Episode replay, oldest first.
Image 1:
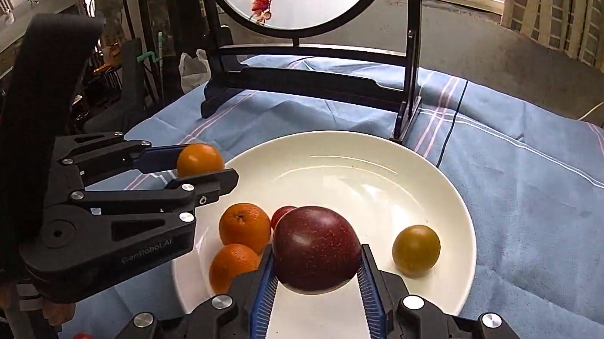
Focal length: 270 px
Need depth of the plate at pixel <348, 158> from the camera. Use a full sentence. Measured from the camera, the plate at pixel <348, 158> is 11.5 inches away.
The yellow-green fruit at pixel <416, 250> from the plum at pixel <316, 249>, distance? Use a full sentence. The direct distance between the yellow-green fruit at pixel <416, 250> and the plum at pixel <316, 249> works out to 4.5 inches.
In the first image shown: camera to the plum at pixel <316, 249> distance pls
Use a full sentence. From where the picture was taken, the plum at pixel <316, 249> is about 3.9 inches away.
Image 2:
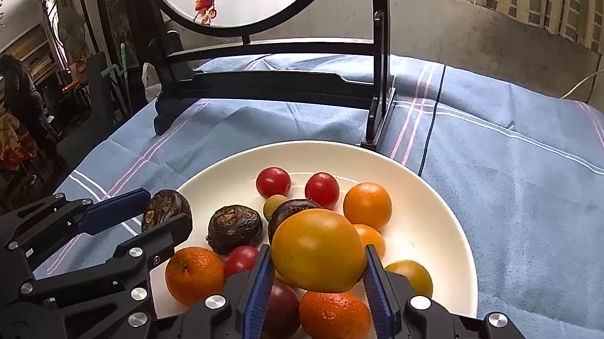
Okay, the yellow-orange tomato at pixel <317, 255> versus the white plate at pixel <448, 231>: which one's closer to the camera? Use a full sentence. Between the yellow-orange tomato at pixel <317, 255> and the white plate at pixel <448, 231>, the one more in the foreground is the yellow-orange tomato.
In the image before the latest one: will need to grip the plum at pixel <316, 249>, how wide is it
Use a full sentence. In reality, the plum at pixel <316, 249> is 1.4 inches wide.
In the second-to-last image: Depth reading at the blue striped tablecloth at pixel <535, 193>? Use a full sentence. The scene depth at the blue striped tablecloth at pixel <535, 193> is 9.7 inches.
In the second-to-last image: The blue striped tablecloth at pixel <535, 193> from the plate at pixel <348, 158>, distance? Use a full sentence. Between the blue striped tablecloth at pixel <535, 193> and the plate at pixel <348, 158>, the distance is 9.3 inches.
